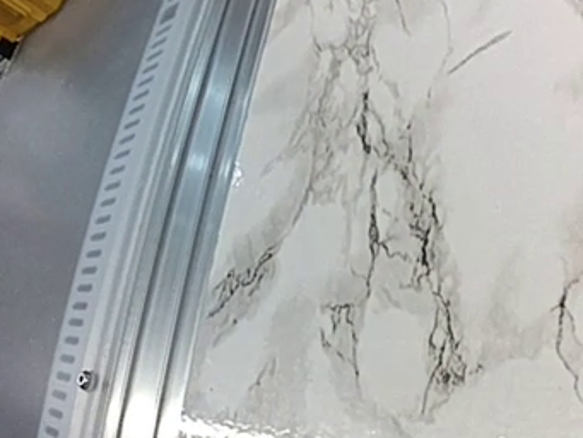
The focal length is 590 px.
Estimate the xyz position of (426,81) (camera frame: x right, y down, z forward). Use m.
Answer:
(0.052, -0.053, 0.218)

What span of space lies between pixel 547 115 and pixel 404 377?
3.77 inches

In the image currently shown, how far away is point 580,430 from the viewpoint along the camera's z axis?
13.6 cm

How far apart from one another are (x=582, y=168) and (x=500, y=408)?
75 mm

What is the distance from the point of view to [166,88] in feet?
1.161

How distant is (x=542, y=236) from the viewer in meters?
0.165

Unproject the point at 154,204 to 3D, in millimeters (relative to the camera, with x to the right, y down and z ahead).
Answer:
(-73, -8, 310)

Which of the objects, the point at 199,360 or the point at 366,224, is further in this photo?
the point at 199,360

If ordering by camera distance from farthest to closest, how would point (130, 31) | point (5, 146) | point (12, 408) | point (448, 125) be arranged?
1. point (5, 146)
2. point (130, 31)
3. point (12, 408)
4. point (448, 125)

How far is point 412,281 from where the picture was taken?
0.619 ft

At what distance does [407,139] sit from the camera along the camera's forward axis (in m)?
0.213

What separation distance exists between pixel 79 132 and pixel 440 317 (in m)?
0.334

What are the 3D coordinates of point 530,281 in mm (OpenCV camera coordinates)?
(70, 18, 162)

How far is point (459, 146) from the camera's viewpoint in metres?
0.197

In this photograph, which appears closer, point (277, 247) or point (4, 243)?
point (277, 247)

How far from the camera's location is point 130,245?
311mm

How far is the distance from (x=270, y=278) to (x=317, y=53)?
0.108 metres

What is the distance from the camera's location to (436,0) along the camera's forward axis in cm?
23.1

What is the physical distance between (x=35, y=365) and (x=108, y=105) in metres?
0.187

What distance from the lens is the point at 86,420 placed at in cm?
27.9

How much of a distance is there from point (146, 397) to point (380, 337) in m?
0.123

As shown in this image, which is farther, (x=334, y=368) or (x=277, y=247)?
(x=277, y=247)

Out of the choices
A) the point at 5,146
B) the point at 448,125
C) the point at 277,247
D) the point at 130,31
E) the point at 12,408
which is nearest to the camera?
the point at 448,125
